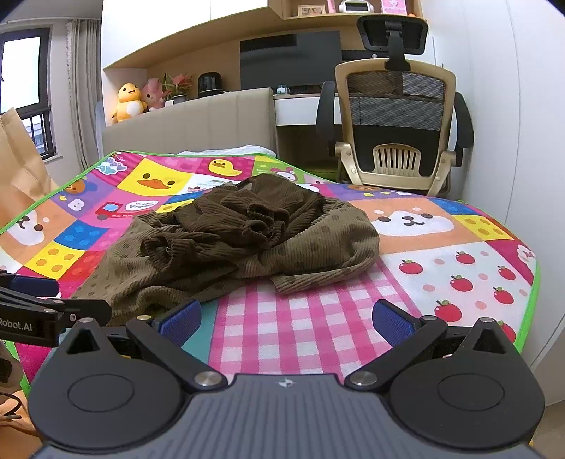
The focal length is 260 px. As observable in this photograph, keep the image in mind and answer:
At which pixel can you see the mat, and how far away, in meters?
(459, 247), 0.320 meters

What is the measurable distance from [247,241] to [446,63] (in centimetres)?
131.0

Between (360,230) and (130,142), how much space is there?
6.257ft

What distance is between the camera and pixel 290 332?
0.217 m

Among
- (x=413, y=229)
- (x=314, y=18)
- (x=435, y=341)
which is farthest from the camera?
(x=314, y=18)

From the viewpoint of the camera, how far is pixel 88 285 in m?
0.268

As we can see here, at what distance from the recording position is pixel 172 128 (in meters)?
1.437

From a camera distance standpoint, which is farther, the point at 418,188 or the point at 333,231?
the point at 418,188

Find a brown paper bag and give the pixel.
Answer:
(17,165)

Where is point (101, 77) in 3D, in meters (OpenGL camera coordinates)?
(-1.559, 1.364, -1.465)

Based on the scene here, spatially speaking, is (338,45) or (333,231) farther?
(338,45)

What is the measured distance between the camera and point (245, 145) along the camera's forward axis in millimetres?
1373

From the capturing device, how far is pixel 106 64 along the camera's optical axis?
140.2cm

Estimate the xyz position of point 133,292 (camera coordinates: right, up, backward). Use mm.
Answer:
(-149, -50, -220)

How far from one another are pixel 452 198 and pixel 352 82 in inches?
25.53

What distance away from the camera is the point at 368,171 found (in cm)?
98.7

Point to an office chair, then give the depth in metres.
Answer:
(395,127), 0.897 metres

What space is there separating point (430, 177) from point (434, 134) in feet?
0.578

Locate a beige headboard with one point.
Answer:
(186, 123)

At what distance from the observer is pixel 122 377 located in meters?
0.049

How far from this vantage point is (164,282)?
0.792 feet
